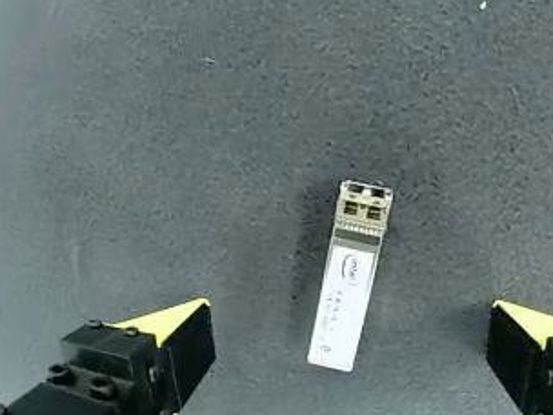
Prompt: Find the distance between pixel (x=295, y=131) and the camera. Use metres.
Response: The depth is 0.107 m.

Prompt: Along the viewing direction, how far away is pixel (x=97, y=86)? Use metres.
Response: The camera is 0.126 m from pixel (x=97, y=86).

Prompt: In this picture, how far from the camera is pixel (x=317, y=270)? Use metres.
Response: Looks like 0.109 m.

